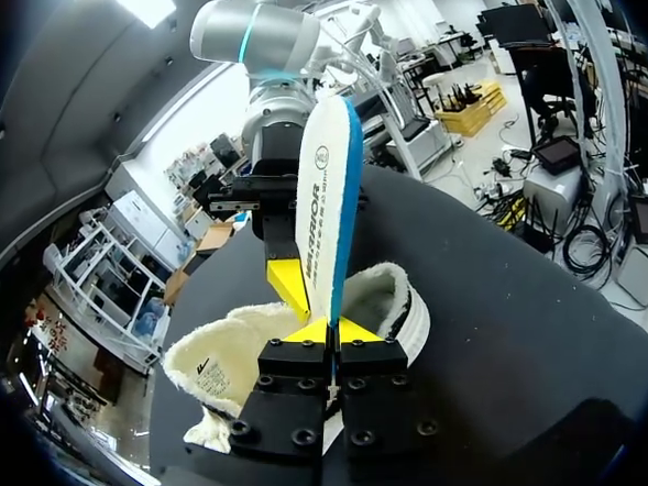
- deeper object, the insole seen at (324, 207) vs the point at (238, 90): The point at (238, 90).
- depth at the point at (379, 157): 189.7 centimetres.
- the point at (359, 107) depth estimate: 112.3 centimetres.
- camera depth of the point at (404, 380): 6.5 centimetres.
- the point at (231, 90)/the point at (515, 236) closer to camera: The point at (515, 236).
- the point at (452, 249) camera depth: 20.4 centimetres.
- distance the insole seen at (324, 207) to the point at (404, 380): 7.6 centimetres.
